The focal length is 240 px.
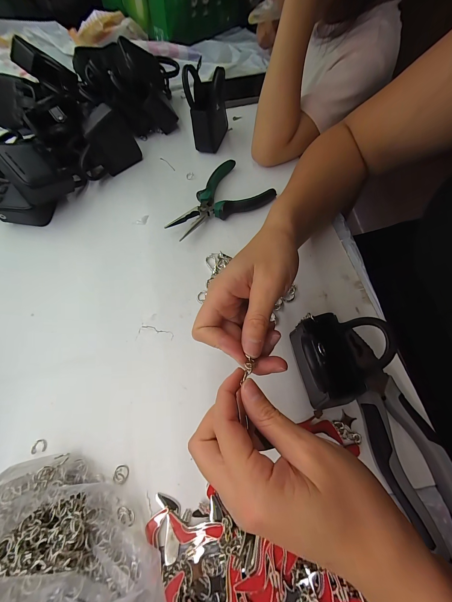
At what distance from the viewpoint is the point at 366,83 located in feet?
1.067

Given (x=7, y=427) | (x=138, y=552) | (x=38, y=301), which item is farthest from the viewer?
(x=38, y=301)

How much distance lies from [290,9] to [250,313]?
0.355 meters

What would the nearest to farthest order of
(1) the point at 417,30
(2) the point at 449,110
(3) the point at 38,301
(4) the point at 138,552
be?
(4) the point at 138,552 < (2) the point at 449,110 < (3) the point at 38,301 < (1) the point at 417,30

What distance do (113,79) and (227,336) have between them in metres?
0.428

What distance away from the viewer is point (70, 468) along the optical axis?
0.218 m

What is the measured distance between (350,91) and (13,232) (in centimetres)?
51.6

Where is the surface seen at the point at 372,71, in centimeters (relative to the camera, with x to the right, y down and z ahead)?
(19.3, -30.4, 31.9)

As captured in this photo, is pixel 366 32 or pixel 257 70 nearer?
pixel 366 32

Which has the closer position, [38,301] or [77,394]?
[77,394]

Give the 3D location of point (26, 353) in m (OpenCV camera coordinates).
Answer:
(-0.229, 0.060, 0.278)

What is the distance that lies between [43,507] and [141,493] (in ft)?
0.255

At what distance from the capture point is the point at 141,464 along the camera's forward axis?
0.227m

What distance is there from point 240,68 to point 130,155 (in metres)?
0.321

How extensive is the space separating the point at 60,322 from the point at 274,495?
29.2cm

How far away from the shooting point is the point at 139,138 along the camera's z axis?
1.403 feet

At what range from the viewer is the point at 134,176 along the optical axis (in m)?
0.394

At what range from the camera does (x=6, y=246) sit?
13.62 inches

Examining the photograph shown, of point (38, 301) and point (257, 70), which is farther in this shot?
point (257, 70)

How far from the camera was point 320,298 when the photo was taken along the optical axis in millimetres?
287

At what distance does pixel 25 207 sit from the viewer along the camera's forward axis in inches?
13.03

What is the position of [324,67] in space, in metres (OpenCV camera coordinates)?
(0.145, -0.343, 0.355)

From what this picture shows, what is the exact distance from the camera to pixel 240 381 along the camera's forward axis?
0.171 m
